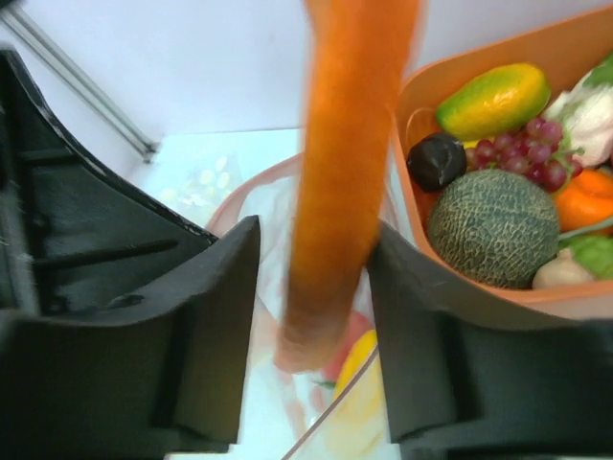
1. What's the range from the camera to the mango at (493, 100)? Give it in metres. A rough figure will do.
The mango at (493, 100) sits about 0.36 metres away.
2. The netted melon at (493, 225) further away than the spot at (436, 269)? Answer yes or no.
yes
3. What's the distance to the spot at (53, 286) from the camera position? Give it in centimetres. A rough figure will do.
Somewhere near 13 centimetres.
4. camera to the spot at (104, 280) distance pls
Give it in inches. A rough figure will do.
About 6 inches.
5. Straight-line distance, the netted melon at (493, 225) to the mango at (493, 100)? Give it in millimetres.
Approximately 141 millimetres.
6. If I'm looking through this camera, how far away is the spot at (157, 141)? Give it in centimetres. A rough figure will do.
The depth is 65 centimetres.
